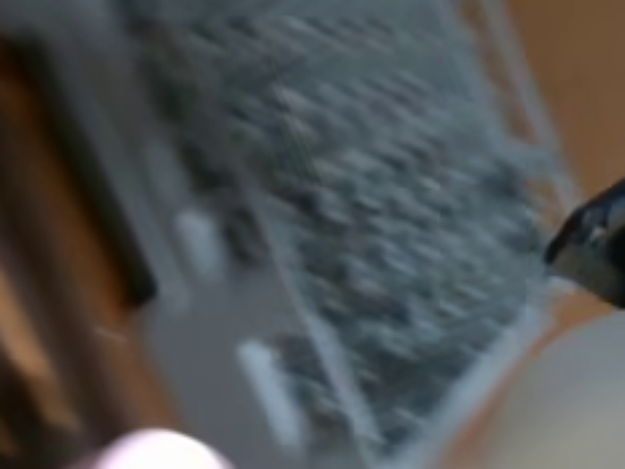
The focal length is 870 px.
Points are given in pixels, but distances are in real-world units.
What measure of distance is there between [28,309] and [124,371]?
0.058 metres

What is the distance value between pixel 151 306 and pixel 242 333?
52 millimetres

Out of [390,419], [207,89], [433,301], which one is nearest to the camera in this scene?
[207,89]

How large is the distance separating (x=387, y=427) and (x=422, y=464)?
41mm

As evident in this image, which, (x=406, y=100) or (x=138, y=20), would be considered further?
(x=406, y=100)

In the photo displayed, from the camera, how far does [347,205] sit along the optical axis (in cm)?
62.5

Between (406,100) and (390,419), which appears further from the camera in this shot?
(406,100)

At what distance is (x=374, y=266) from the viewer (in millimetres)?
625

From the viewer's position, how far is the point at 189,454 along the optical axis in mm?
349

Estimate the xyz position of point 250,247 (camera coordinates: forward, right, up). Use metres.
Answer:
(0.433, -0.028, -0.007)

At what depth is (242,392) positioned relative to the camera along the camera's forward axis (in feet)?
1.456

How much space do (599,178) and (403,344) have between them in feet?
1.259

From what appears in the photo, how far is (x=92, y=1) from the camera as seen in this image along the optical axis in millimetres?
438

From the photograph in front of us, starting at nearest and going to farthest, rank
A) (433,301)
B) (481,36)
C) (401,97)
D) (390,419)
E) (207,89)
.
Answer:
(207,89), (390,419), (433,301), (401,97), (481,36)

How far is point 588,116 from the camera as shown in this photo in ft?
2.913

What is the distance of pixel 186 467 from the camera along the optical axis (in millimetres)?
347

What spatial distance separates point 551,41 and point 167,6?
564 mm

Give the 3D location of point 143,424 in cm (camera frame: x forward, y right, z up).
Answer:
(44.4, -8.3, -9.6)

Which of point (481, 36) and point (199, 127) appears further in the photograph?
point (481, 36)

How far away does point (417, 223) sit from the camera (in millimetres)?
692

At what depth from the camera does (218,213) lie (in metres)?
0.439

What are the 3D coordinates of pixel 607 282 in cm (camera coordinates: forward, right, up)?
(22.1, 7.7, -1.2)

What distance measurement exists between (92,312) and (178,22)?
14.5 cm
